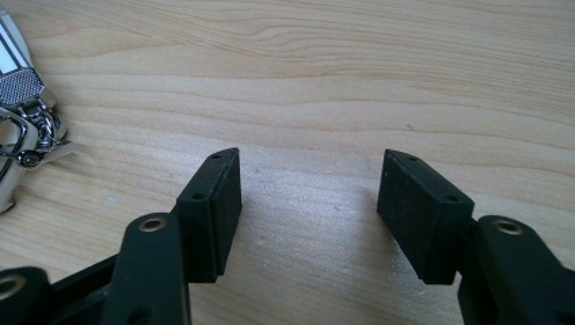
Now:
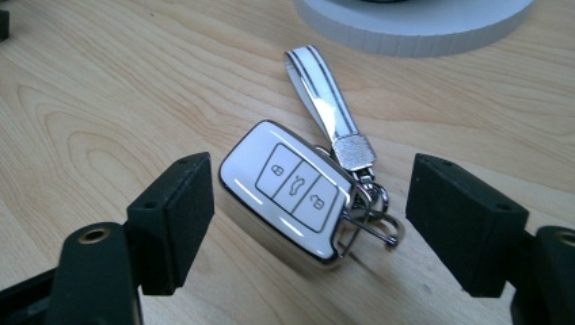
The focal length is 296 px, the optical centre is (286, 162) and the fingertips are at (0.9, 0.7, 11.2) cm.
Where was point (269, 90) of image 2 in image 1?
out of view
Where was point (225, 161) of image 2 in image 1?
out of view
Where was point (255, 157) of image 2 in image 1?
out of view
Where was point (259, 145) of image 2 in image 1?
out of view
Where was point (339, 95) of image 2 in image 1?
[6, 34]
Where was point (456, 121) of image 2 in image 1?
[162, 42]
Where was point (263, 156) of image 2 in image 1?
out of view
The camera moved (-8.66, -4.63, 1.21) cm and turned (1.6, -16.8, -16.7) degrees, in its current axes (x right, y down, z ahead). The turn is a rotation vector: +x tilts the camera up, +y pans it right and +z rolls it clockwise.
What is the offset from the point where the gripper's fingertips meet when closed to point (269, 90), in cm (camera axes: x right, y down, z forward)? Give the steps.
Match in image 1: out of view, so can't triangulate
Depth ≈ 17.8 cm
Right of the camera = (x - centre x) * depth / focal length = (269 - 286) * 17.8 / 296 = -1.0 cm
Down from the camera = (y - centre y) * depth / focal length = (90 - 162) * 17.8 / 296 = -4.3 cm
From the fingertips = (right, down, depth) - fingertips = (-1.0, -4.3, 17.8) - (0.9, 0.7, 11.2) = (-1.9, -5.0, 6.6) cm
Between the fingers? no
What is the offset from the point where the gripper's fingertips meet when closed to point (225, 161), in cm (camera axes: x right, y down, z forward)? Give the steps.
Match in image 1: out of view, so can't triangulate
Depth ≈ 13.1 cm
Right of the camera = (x - centre x) * depth / focal length = (225 - 286) * 13.1 / 296 = -2.7 cm
Down from the camera = (y - centre y) * depth / focal length = (161 - 162) * 13.1 / 296 = 0.0 cm
From the fingertips = (right, down, depth) - fingertips = (-2.7, 0.0, 13.1) - (0.9, 0.7, 11.2) = (-3.6, -0.7, 1.9) cm
Between the fingers? no
